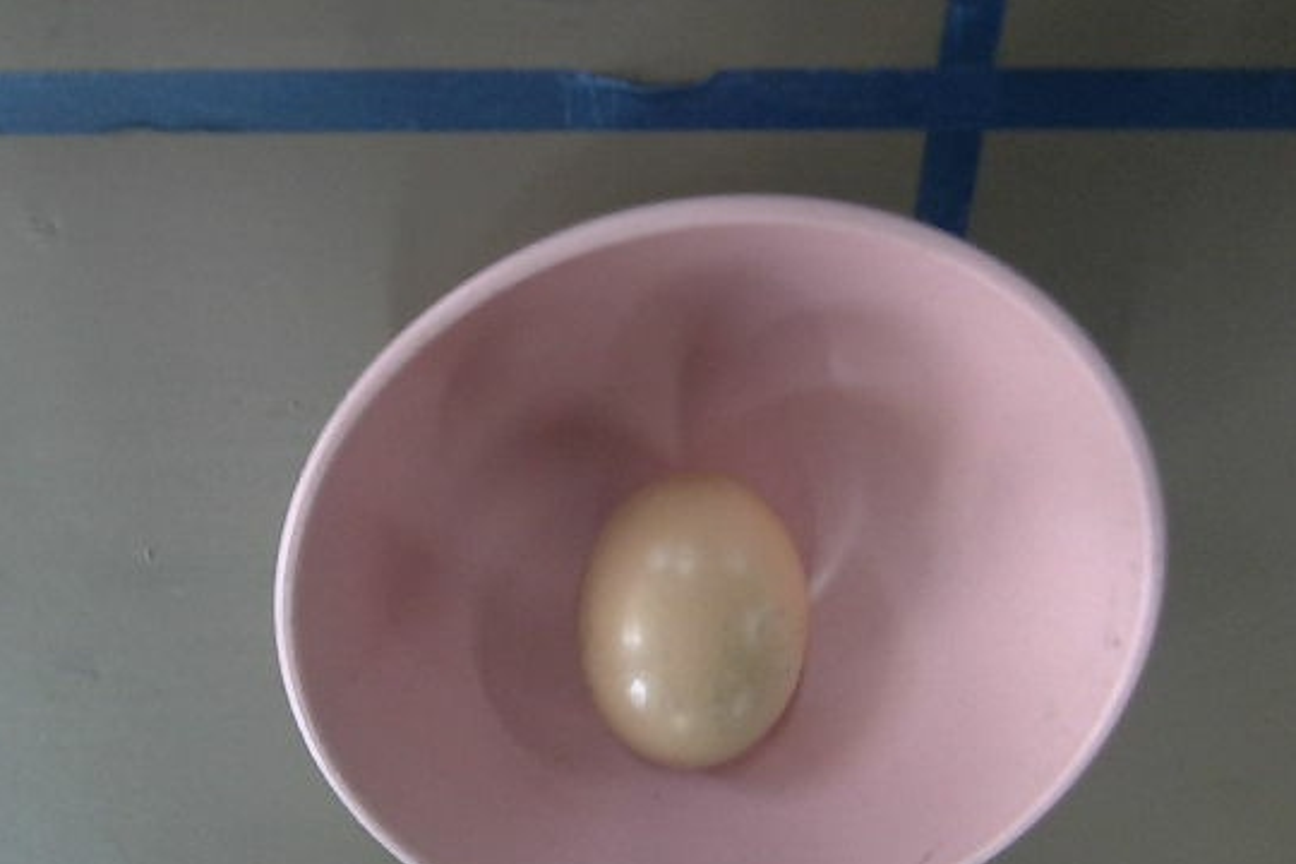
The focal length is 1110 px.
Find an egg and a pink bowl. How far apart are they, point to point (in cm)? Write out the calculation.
Egg: at (694, 620), depth ≈ 19.3 cm
Pink bowl: at (414, 560), depth ≈ 19.9 cm
Difference in the image plane ≈ 5.1 cm
Depth difference = 19.9 - 19.3 = 0.6 cm
Straight-line distance = √(difference in the image plane² + depth difference²) = √(5.1² + 0.6²) = 5.1 cm
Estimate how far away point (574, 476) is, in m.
0.211
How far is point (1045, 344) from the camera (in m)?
0.154
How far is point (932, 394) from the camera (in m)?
0.184
